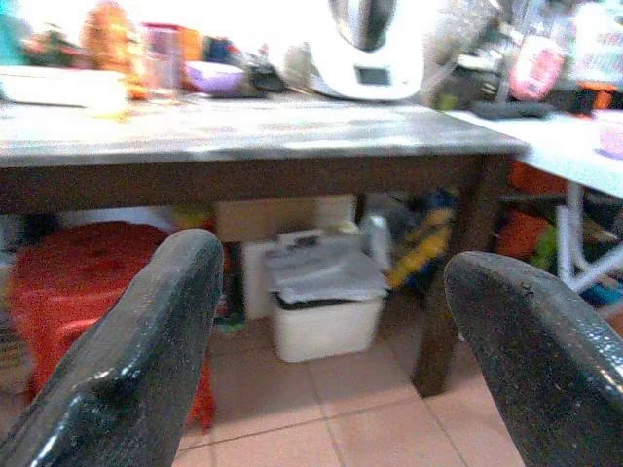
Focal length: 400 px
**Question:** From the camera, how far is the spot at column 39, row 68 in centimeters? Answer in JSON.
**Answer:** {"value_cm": 78.0}

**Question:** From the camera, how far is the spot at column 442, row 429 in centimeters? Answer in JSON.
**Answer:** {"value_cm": 98.1}

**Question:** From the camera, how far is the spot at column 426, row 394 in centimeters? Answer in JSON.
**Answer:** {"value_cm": 105.6}

